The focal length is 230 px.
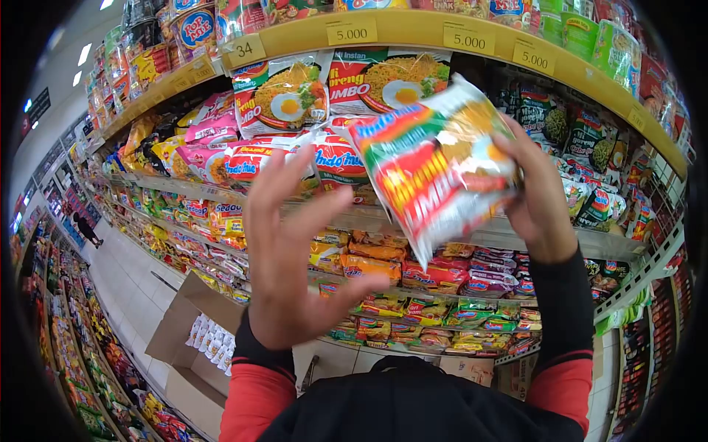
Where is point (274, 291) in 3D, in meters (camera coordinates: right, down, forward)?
(-0.047, 0.043, 0.119)

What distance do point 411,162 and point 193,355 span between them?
1.210 meters

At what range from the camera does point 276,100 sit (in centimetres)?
23.9

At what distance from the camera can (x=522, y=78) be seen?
0.263 meters

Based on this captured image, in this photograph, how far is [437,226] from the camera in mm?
145

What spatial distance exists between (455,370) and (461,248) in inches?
36.09

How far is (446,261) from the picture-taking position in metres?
0.436

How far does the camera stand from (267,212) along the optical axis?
12.0 centimetres

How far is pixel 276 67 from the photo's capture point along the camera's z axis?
0.219m

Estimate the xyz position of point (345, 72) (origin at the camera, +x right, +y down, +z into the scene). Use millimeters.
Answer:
(-14, -168, 224)

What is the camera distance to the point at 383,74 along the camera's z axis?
21.3 cm

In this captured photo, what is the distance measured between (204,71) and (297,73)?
0.531 ft

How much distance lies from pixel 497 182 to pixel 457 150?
0.040m

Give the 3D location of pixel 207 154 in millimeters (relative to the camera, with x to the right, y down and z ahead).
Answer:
(-247, -103, 304)

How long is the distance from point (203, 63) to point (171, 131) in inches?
12.57

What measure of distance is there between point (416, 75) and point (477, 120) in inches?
3.70

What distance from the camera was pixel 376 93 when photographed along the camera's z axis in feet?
0.760

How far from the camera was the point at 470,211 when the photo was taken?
0.147m
